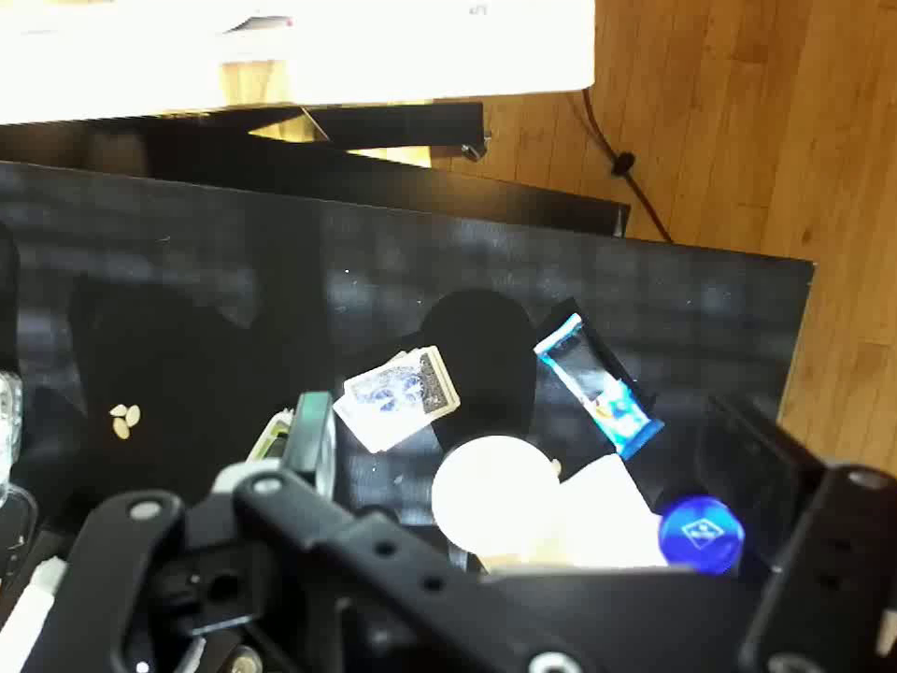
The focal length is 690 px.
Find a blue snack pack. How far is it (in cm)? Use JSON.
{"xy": [599, 385], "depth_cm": 65.0}
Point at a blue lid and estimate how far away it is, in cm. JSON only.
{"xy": [702, 534], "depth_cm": 67.2}
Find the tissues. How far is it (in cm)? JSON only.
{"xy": [27, 613], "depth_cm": 64.2}
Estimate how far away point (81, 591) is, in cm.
9.0
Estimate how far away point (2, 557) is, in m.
0.707
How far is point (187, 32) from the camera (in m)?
0.527
